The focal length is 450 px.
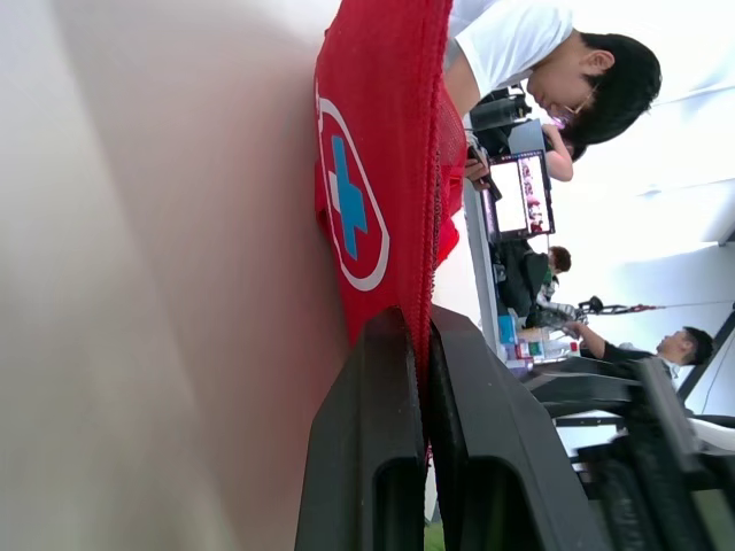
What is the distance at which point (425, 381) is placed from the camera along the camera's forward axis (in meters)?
0.07

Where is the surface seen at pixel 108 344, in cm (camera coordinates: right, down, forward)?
(-5.7, 1.4, 9.8)

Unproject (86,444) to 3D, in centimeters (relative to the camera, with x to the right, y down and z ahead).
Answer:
(-5.7, 3.4, 9.1)

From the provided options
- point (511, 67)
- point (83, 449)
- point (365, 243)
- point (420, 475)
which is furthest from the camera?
point (511, 67)

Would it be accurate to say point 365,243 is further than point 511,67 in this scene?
No

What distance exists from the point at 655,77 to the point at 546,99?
21.9cm

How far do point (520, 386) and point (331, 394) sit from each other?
0.094ft

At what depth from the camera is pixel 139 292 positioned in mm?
107

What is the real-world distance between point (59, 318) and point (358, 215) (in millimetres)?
74

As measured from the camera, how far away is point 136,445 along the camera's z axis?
0.330ft

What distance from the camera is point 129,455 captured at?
99 mm

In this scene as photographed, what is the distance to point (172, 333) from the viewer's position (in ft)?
0.37

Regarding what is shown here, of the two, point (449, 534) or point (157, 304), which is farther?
point (157, 304)

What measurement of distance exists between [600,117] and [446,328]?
41.91 inches

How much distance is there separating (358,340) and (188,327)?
0.209 ft

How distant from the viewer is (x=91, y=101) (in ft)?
0.33

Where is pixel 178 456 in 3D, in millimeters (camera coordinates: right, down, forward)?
(-47, 44, 111)

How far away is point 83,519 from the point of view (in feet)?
0.29

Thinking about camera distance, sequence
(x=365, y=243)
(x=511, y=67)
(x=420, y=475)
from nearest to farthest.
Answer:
1. (x=420, y=475)
2. (x=365, y=243)
3. (x=511, y=67)

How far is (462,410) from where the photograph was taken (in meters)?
0.06

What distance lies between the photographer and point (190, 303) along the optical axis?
0.393 ft

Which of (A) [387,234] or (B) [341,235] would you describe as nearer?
(A) [387,234]
